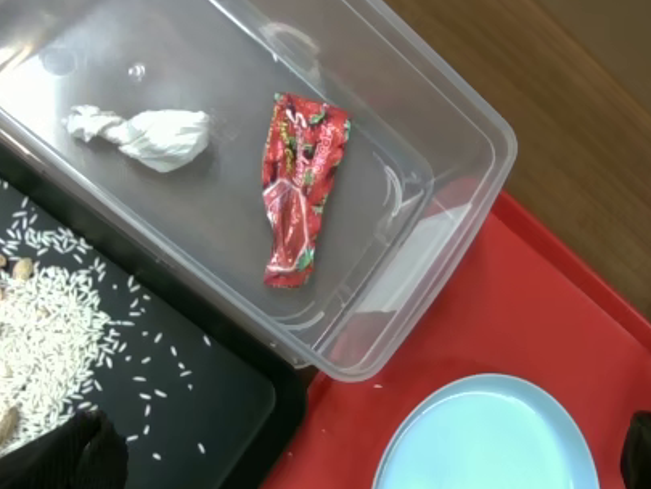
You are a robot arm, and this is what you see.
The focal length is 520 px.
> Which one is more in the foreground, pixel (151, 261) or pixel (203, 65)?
pixel (151, 261)
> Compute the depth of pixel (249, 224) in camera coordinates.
0.351 m
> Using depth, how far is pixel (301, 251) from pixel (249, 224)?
0.042 m
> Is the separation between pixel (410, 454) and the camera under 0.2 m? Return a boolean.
false
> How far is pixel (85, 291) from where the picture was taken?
0.315 m
